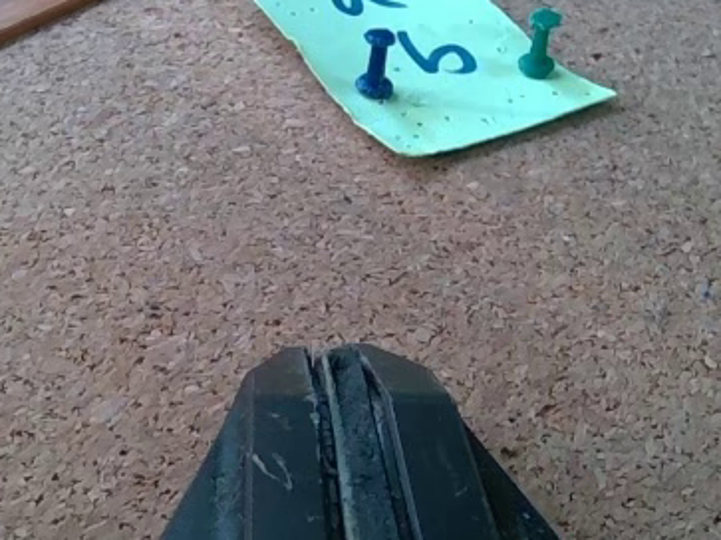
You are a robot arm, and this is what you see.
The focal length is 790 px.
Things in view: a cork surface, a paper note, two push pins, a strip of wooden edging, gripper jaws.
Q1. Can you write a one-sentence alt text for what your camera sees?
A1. A pale green note with dark handwriting is fixed to a cork board by a blue pin and a green pin, with dark gripper jaws in the foreground.

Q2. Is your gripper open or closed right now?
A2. My gripper looks closed, with its jaws together.

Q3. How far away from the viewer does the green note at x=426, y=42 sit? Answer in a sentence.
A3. That's 179 mm.

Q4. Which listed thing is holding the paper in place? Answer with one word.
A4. Pins

